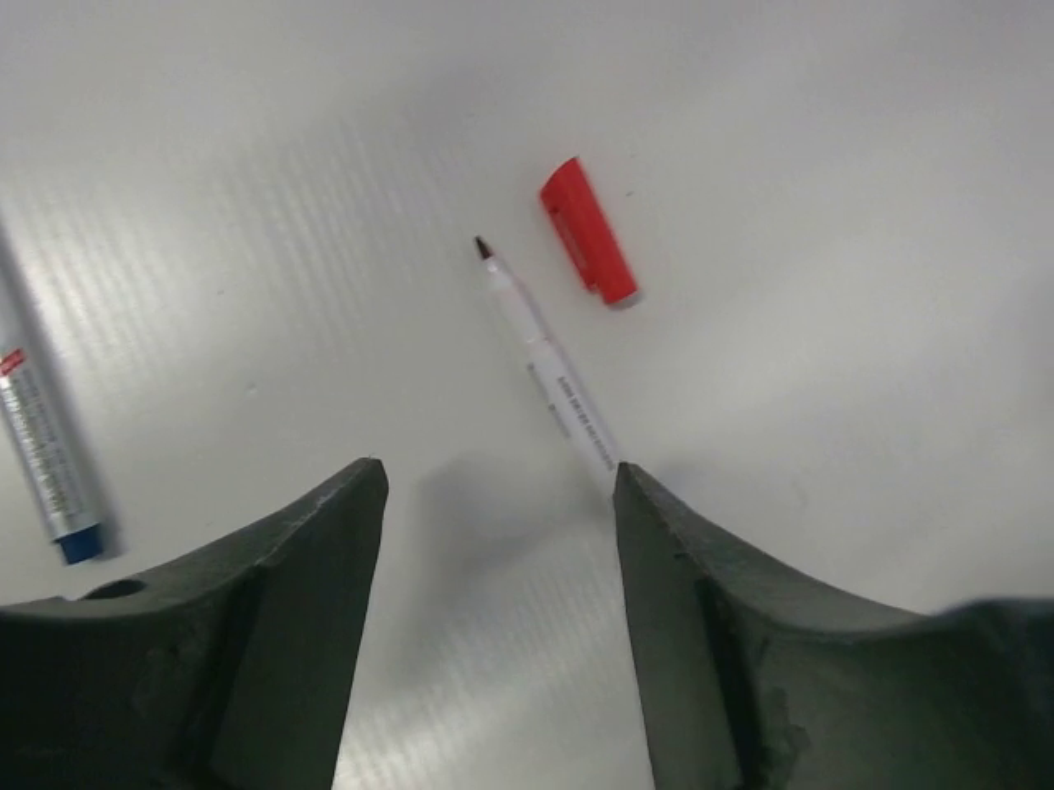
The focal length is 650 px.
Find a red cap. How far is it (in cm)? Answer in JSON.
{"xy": [568, 198], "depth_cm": 17.9}
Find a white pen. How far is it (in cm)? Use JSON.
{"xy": [572, 407], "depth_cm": 19.0}
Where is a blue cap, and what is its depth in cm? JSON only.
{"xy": [78, 547], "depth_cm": 15.9}
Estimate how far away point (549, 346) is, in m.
0.187
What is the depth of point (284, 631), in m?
0.090
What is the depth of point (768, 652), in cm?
5.3
